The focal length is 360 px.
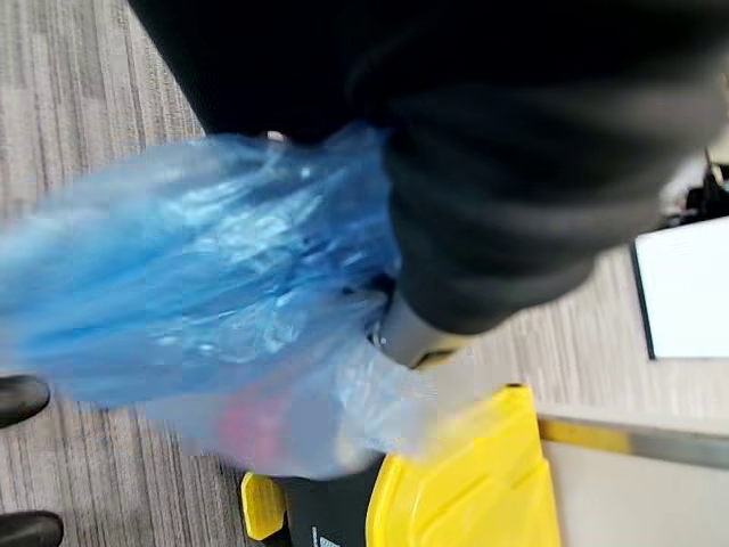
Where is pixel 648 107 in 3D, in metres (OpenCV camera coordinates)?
(0.036, -0.025, 0.046)

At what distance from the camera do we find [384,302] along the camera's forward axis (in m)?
0.108

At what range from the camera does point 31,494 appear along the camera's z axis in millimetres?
467

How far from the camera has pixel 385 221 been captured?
94 millimetres

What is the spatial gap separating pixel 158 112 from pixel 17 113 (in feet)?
0.601

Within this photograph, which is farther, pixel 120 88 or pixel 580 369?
pixel 580 369

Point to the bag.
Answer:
(228, 296)

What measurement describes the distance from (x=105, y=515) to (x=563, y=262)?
693mm

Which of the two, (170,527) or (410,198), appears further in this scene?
(170,527)

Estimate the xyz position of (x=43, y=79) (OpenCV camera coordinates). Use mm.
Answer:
(-483, -319, 512)

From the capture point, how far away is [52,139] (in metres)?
0.513

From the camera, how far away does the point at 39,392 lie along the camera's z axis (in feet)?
1.520

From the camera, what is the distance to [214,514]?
0.580 m

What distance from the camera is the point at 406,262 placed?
0.281 feet

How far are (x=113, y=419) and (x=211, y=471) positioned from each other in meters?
0.169

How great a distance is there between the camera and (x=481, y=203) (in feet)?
0.203

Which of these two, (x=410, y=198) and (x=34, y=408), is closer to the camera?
(x=410, y=198)
